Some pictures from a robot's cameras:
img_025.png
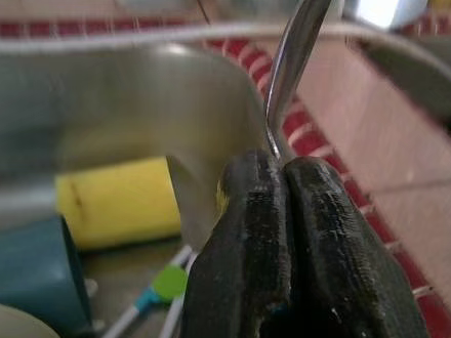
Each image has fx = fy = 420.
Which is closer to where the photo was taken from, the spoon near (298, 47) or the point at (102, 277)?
The spoon near (298, 47), I think.
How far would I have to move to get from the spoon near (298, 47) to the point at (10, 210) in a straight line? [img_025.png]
About 12.1 in, straight-line.
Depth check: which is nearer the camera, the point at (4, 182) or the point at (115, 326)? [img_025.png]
The point at (115, 326), I think.
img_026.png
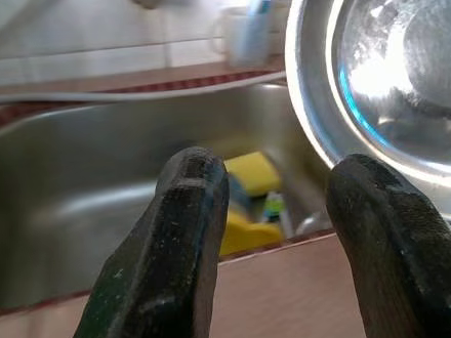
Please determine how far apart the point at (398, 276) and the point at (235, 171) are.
Looks like 20.3 in.
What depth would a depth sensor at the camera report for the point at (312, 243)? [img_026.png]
10.8 in or so.
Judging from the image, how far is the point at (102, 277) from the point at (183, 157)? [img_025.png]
The distance is about 4.5 in.
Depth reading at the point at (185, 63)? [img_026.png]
Roughly 23.9 in from the viewpoint.
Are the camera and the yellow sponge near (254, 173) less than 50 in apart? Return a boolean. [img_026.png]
True
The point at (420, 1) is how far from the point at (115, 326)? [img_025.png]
I'd say 13.4 in.
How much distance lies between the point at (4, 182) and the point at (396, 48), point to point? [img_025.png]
Just about 13.2 in.
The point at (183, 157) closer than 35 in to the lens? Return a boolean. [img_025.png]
True
